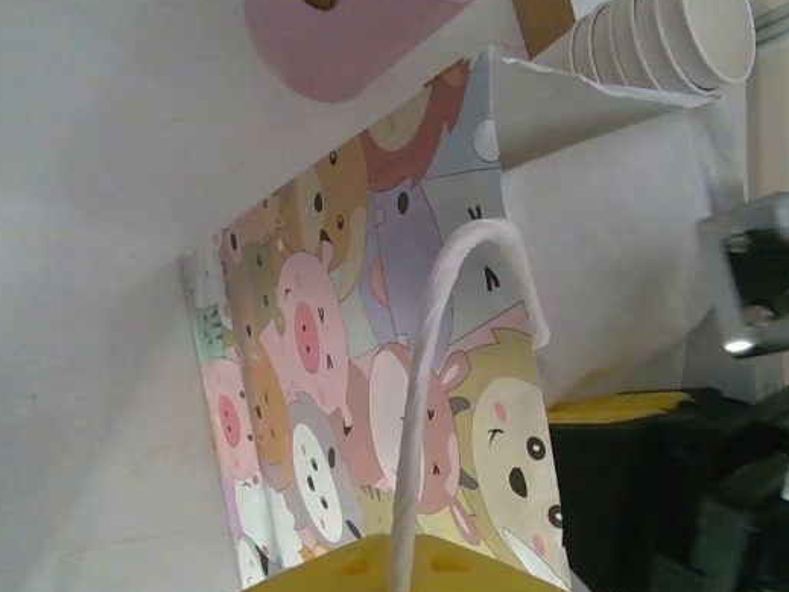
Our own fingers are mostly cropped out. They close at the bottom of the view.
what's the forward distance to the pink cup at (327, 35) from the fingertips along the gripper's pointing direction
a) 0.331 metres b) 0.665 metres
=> a
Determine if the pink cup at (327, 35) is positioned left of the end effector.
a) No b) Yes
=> b
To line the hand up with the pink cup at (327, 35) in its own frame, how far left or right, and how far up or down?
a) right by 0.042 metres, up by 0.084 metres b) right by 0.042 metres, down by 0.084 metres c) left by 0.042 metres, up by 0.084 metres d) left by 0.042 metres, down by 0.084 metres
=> c
